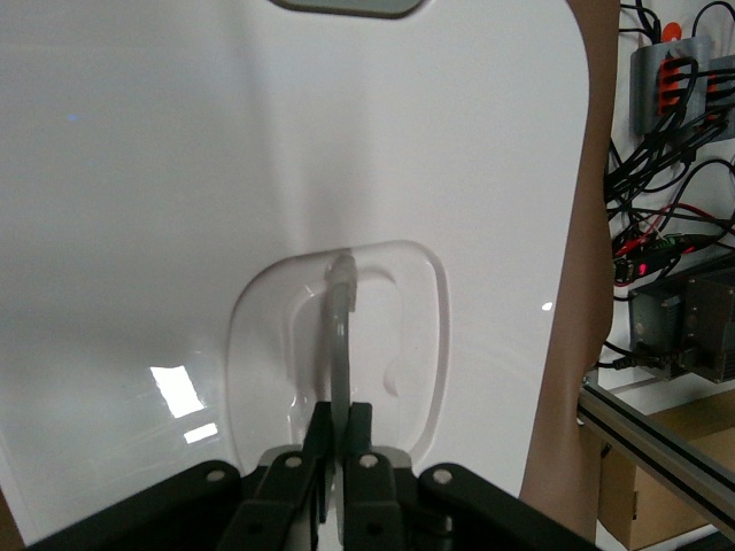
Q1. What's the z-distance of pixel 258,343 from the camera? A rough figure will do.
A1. 186 mm or so.

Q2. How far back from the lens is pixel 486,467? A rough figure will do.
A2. Approximately 247 mm.

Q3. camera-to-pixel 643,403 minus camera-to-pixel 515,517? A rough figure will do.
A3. Around 578 mm deeper.

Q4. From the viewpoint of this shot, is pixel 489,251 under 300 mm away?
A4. yes

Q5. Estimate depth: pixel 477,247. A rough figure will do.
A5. I'd estimate 206 mm.

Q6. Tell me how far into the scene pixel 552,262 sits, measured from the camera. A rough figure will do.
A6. About 221 mm from the camera.

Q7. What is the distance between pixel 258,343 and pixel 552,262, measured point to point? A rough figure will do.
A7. ~146 mm

